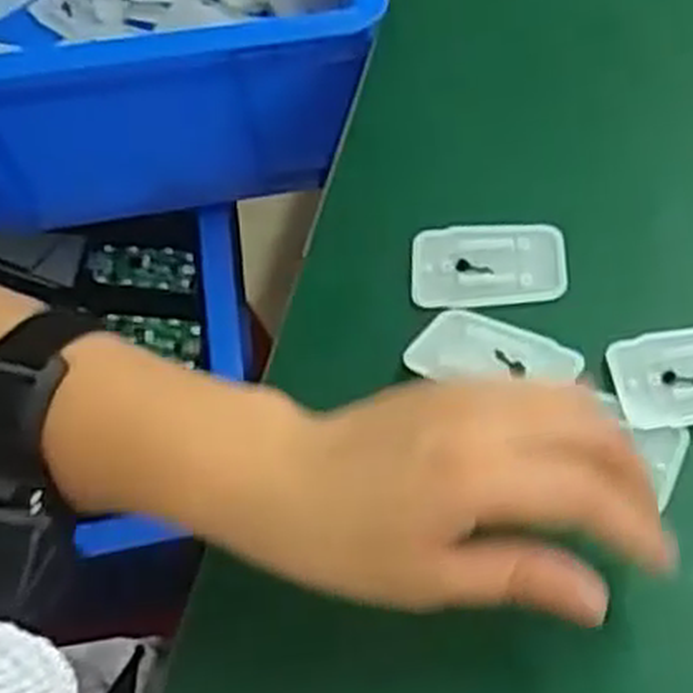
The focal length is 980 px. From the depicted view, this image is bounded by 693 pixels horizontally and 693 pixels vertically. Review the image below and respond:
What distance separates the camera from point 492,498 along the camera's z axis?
0.976 feet

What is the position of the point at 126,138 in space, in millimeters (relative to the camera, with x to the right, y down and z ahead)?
(-127, -123, 587)

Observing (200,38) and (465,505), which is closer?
(465,505)

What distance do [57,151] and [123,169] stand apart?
0.124 ft

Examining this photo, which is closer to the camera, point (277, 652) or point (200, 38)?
point (277, 652)

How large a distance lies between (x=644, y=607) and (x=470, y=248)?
17.6cm

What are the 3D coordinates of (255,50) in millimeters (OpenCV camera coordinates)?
(-49, -161, 530)

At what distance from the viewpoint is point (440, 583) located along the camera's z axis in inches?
12.26

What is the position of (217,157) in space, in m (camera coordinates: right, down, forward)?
(-0.077, -0.115, 0.602)

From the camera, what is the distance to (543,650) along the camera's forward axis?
14.02 inches

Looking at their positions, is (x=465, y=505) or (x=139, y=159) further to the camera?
(x=139, y=159)

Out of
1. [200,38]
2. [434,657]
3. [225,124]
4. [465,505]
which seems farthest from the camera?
[225,124]

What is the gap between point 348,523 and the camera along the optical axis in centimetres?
30.6

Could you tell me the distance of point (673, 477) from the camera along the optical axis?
0.374 metres

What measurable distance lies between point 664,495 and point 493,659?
0.292 ft

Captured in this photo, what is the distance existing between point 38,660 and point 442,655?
0.572 ft

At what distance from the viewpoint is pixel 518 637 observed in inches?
14.15

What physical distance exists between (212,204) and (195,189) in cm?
1.8

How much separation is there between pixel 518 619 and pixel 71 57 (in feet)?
1.196

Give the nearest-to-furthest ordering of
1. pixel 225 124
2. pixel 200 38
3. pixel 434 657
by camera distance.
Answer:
pixel 434 657
pixel 200 38
pixel 225 124

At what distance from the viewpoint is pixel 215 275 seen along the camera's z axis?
0.662 metres

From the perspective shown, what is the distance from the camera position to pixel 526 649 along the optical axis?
1.174 feet

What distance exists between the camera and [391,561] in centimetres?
31.0
